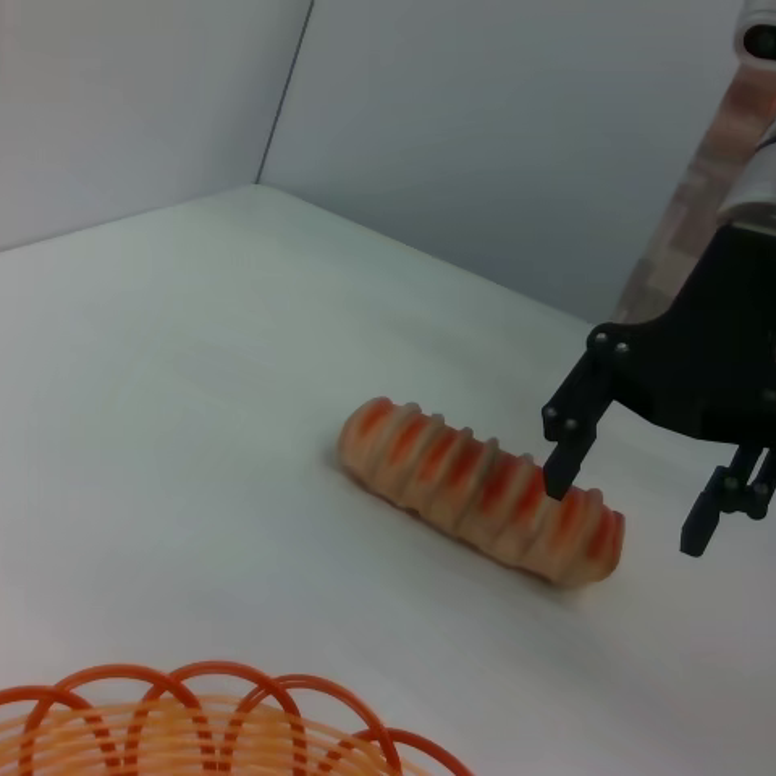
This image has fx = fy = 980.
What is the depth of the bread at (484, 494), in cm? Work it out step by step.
Real size ≈ 13.9 cm
Endpoints: (343, 426), (617, 560)
Size in pixels = √((617 − 343)² + (560 − 426)²) = 305 px
Distance = focal length × real size ÷ size in pixels = 980 × 13.9 ÷ 305 = 44.7 cm
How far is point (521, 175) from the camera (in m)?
0.815
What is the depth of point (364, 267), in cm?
77.9
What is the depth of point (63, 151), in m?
0.612
